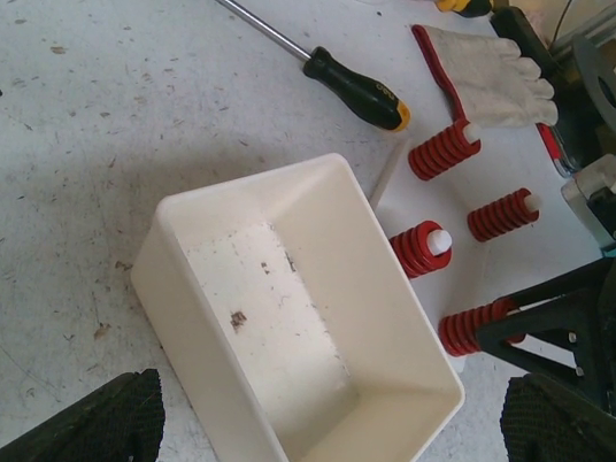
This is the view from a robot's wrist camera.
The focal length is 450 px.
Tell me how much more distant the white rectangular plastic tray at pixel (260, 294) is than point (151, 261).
2.8 in.
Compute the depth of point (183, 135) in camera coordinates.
10.7 in.
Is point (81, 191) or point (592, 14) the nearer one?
Point (81, 191).
